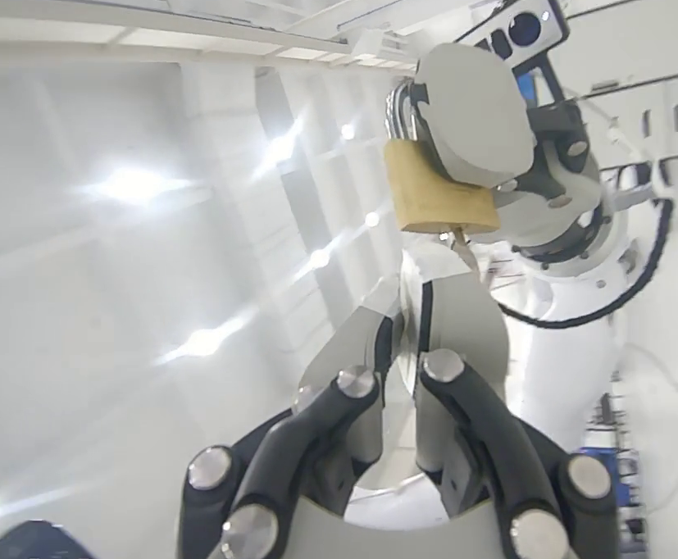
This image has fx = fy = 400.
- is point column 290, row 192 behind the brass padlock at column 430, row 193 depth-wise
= Yes
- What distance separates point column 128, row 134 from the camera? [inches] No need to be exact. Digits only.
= 137
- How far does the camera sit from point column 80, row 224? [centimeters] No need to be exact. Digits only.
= 325
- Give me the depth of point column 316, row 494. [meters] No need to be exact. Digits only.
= 0.08
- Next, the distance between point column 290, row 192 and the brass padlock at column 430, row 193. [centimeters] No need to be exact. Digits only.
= 462
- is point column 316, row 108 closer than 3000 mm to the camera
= No
